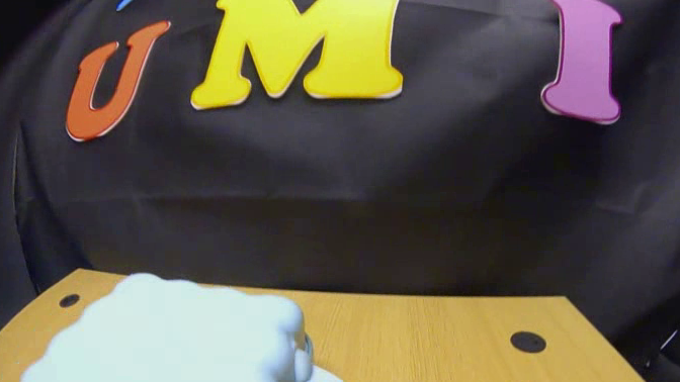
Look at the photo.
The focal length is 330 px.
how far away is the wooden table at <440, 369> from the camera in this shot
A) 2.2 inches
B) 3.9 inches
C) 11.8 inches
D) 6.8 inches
C
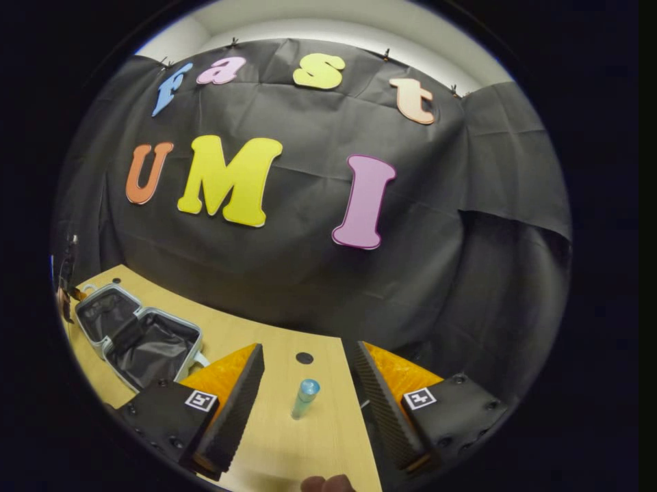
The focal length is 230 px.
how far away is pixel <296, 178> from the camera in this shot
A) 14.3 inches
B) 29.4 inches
B
